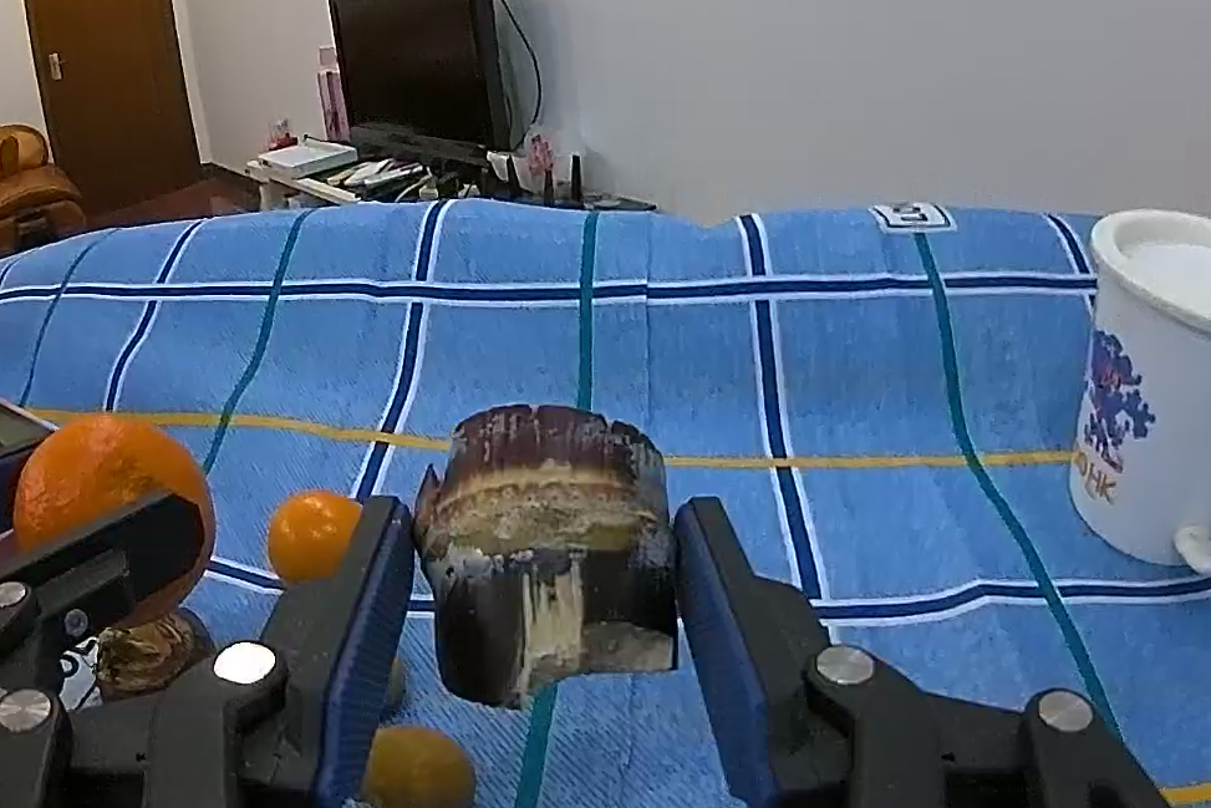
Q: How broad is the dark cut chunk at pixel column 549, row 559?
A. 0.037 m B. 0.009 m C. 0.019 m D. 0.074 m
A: A
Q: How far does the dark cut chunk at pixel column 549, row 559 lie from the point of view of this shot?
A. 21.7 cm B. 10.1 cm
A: B
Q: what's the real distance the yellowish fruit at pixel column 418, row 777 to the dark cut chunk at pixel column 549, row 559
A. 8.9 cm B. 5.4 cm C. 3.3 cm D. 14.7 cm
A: A
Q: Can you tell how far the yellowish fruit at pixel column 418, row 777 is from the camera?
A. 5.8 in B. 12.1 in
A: A
